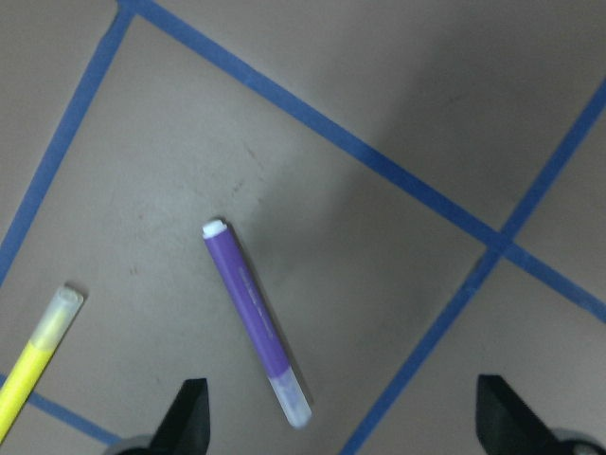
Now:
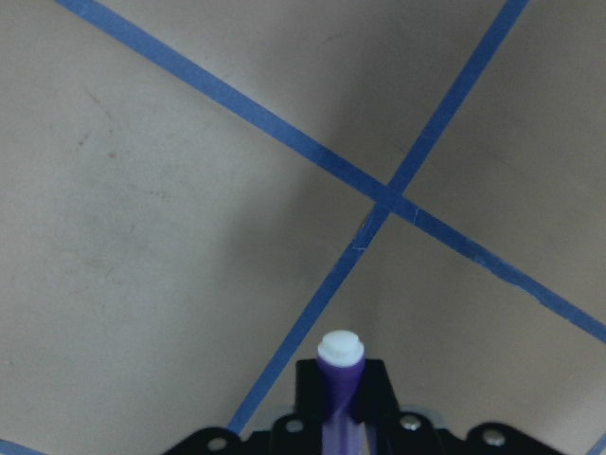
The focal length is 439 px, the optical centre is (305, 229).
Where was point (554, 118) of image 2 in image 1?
out of view
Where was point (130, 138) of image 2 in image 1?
[276, 186]
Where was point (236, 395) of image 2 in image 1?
[346, 424]
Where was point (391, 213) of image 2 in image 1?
[502, 257]
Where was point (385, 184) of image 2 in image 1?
[497, 230]
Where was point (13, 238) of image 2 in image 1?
[169, 268]
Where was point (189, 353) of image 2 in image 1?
[308, 380]
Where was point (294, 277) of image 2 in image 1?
[408, 313]
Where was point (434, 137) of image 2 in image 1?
[544, 189]
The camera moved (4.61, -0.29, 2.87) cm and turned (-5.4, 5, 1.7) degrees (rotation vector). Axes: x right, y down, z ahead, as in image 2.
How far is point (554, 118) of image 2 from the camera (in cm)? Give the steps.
Match in image 1: out of view, so can't triangulate
Estimated depth ≈ 23.6 cm
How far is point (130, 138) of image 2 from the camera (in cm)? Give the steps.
Match in image 1: (276, 186)
Lens distortion: small
Without the rotation = (276, 186) rotated by (5.4, -5, -1.7) degrees = (235, 145)
Parallax in x = 235 - 130 = 105 px
Pixels from centre = 235 - 305 = -70 px
Depth = (focal length × move right - pixels from centre × move ahead) / parallax = (439 × 4.61 - (-70) × 2.87) / 105 = (2023.79 - (-200.9)) / 105 = 2224.69 / 105 = 21.2 cm
